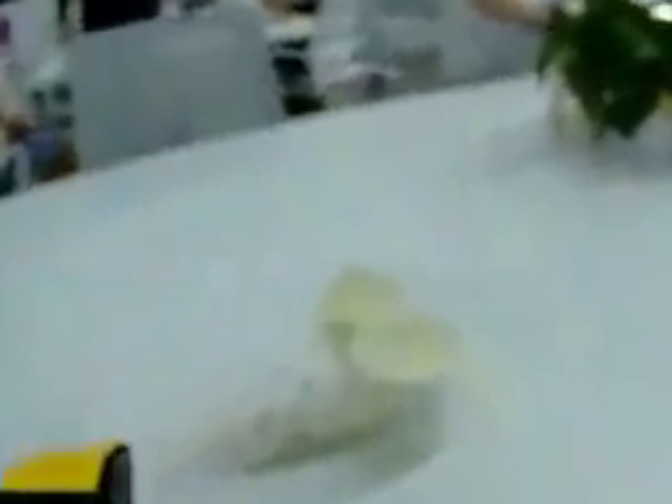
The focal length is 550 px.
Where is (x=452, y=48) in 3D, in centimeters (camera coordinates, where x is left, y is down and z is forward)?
(-34.3, -61.6, 157.0)

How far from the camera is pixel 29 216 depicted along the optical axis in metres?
0.820

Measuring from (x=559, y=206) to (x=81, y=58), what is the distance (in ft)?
2.996

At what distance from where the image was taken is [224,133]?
1148mm

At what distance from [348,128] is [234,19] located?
1.160 feet

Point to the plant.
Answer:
(655, 71)

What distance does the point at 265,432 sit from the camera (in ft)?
1.144

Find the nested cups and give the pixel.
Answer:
(346,380)

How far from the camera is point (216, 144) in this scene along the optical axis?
1.059m

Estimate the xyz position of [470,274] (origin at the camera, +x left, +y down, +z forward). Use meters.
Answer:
(-0.140, 0.024, 0.564)

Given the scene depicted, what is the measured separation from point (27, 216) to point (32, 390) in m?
0.476

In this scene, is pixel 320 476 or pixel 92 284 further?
pixel 92 284

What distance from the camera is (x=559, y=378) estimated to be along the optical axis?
0.411 metres

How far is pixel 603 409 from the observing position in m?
0.371

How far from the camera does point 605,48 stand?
2.339 ft

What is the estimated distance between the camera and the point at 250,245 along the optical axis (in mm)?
668

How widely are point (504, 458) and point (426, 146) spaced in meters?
0.675

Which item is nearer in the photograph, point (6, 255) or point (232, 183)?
point (6, 255)

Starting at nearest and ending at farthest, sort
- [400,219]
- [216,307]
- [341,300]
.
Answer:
[341,300] < [216,307] < [400,219]
